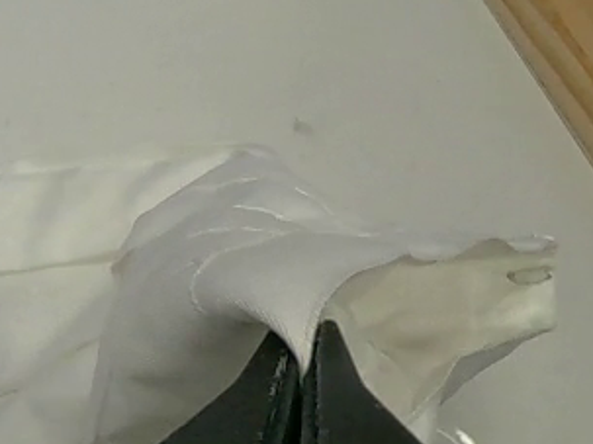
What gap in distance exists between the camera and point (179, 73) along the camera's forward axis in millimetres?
614

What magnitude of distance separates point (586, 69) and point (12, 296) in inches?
19.81

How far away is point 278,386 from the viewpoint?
106mm

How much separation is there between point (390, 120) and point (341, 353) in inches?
21.19

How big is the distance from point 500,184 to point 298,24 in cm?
22.0

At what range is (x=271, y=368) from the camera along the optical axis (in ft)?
0.373

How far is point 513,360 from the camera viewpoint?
1.870ft

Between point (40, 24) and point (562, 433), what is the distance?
1.643 ft

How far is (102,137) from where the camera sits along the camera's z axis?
0.573 m

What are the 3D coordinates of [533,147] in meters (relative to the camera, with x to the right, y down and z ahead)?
(0.208, -0.065, 0.669)

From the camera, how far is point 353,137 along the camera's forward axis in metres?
0.627

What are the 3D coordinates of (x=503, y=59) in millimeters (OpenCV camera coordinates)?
(192, -150, 708)

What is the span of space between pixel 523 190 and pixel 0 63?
42.4cm

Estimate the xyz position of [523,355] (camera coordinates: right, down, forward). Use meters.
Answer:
(0.173, 0.101, 0.574)

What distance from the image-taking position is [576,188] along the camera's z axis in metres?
0.660

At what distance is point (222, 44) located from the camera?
25.08 inches

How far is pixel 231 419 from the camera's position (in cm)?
9.4
